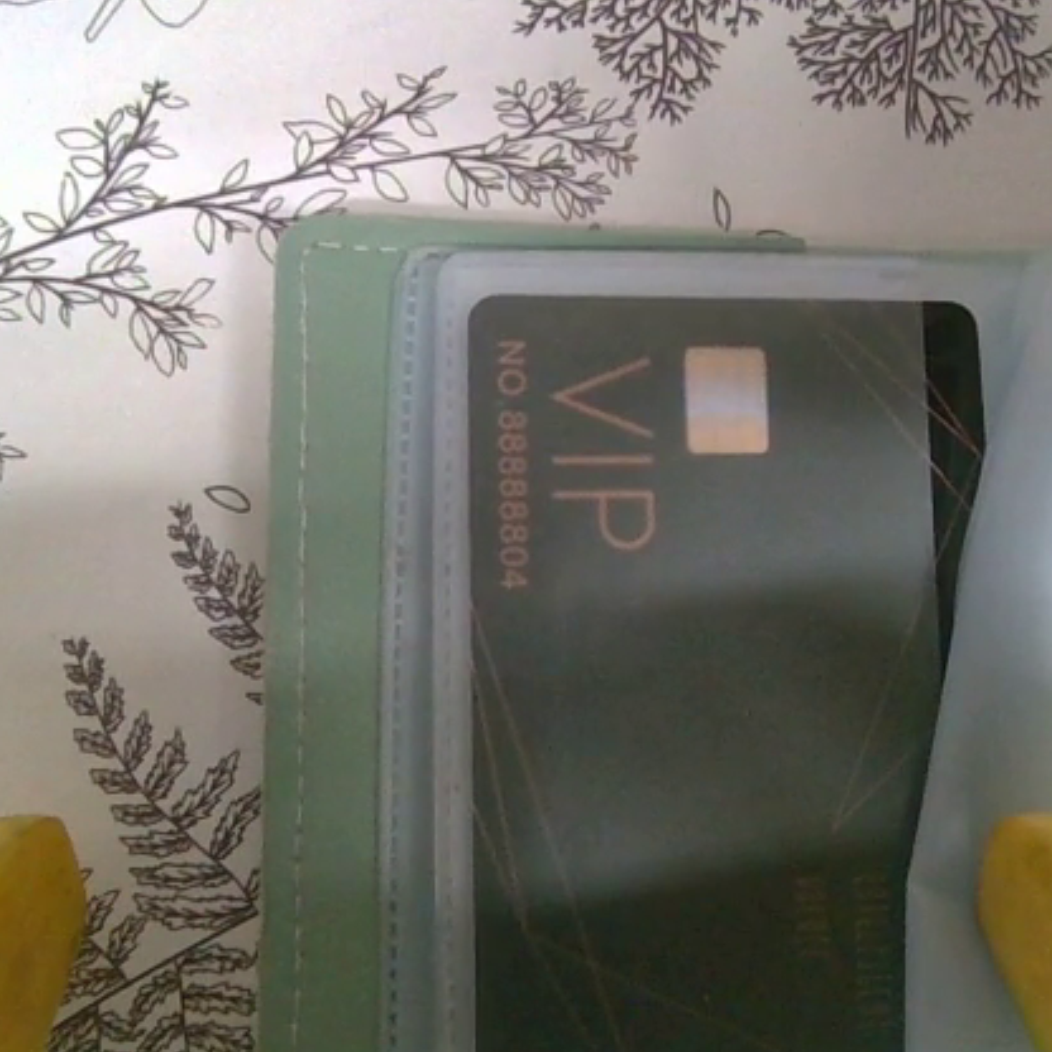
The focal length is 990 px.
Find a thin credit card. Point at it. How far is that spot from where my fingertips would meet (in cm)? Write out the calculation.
Where the fingertips would meet: pixel (566, 855), depth ~ 9.4 cm
Thin credit card: pixel (721, 486), depth ~ 10.0 cm
Ahead = object depth - fingertip depth = 10.0 - 9.4 = 0.6 cm
Right of the fingertips ~ 1.6 cm
Down from the fingertips ~ -3.5 cm
Distance = sqrt(ahead**2 + right**2 + down**2) = sqrt(0.6**2 + 1.6**2 + (-3.5)**2) = 3.9 cm
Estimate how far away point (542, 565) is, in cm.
9.9
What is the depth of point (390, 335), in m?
0.103
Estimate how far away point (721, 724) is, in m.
0.097
